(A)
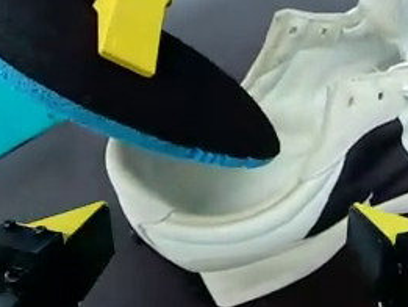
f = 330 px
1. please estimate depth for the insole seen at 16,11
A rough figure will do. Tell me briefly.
Looks like 81 mm.
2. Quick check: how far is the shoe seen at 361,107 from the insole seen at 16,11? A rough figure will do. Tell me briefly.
roughly 131 mm
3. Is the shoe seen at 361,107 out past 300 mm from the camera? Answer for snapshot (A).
no
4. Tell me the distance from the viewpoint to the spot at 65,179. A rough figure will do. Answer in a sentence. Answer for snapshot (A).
The depth is 359 mm.
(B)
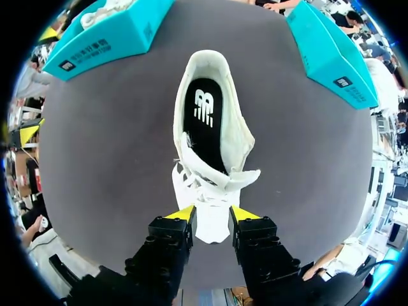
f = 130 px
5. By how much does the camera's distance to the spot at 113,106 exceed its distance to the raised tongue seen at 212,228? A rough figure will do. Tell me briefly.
by 35 mm
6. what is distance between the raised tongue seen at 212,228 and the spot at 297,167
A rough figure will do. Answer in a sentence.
They're about 225 mm apart.
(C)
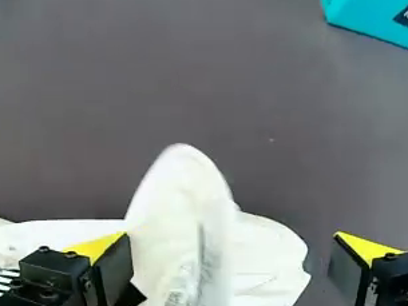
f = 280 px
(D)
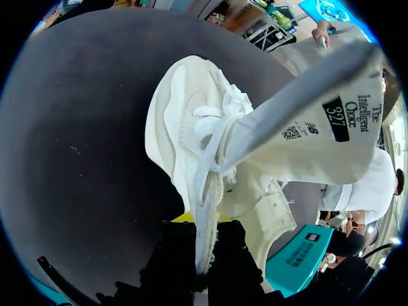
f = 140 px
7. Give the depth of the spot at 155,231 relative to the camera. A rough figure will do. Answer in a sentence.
The camera is 149 mm from the spot at 155,231.
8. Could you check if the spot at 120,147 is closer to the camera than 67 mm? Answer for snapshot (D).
no
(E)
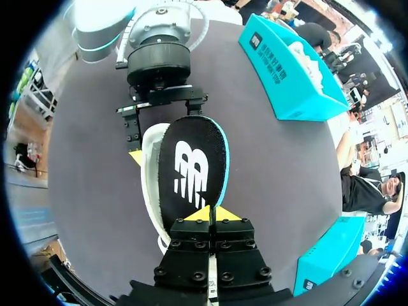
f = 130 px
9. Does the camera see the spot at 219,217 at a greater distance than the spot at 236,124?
no
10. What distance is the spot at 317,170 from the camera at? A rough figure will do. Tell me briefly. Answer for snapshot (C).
245 mm.
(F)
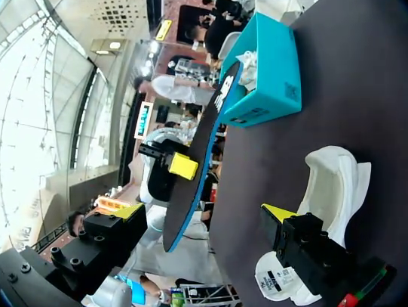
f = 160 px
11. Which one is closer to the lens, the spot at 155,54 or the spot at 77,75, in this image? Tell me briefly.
Going with the spot at 77,75.
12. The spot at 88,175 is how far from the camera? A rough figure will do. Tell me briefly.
About 5070 mm.
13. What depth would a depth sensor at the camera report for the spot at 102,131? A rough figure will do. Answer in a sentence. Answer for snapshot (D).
The camera is 128 mm from the spot at 102,131.
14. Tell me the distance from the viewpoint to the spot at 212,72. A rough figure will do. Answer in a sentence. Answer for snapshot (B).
The spot at 212,72 sits about 154 mm away.
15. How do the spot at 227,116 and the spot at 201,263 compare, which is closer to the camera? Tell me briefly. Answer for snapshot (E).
Looks like the spot at 201,263.
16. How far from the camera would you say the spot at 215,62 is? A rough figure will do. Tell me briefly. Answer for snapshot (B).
Close to 125 mm.
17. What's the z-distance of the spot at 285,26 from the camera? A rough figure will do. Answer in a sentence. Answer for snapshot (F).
The camera is 332 mm from the spot at 285,26.
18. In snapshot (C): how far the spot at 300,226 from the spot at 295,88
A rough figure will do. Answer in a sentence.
My estimate is 131 mm.
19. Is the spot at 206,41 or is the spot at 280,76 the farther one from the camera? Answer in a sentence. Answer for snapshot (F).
That would be the spot at 206,41.
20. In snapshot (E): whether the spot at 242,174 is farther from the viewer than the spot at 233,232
yes
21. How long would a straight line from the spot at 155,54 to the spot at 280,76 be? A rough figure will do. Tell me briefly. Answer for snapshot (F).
Just about 6572 mm.
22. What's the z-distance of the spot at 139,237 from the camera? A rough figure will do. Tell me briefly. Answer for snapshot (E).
186 mm from the camera.
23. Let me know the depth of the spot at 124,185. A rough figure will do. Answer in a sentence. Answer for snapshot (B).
Its depth is about 226 mm.
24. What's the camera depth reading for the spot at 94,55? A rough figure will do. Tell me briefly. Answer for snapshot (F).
Estimated at 4232 mm.
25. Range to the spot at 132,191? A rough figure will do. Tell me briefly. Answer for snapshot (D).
141 mm or so.
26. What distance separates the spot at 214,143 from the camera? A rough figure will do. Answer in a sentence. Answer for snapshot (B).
It's about 206 mm away.
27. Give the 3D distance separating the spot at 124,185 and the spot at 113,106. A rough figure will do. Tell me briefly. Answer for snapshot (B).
Close to 170 mm.
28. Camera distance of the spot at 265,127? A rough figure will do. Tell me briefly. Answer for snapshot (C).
244 mm from the camera.
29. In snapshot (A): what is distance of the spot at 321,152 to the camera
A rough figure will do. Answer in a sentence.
The depth is 129 mm.
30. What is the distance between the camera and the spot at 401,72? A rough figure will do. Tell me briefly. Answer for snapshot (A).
128 mm or so.
